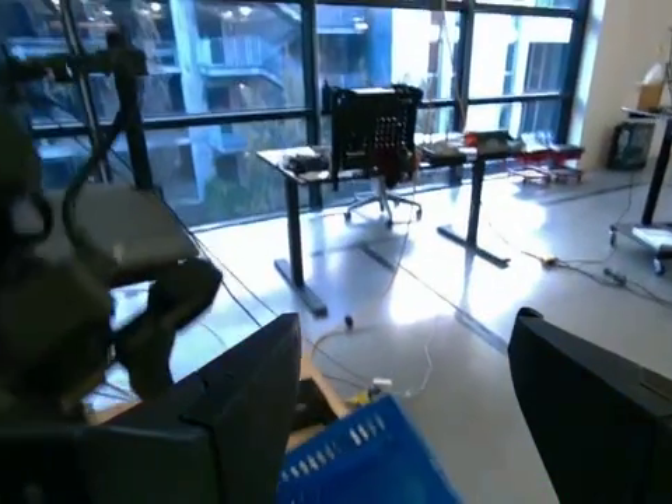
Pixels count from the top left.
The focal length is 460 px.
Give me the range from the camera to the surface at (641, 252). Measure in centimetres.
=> That's 306.3 centimetres.
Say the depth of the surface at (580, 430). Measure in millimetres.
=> Depth: 73 millimetres.
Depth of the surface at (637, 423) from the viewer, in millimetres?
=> Close to 60 millimetres.
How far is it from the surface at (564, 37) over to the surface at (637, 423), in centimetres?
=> Straight line: 495.8 centimetres.
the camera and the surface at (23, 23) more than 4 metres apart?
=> No.
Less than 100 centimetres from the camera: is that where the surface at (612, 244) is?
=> No.
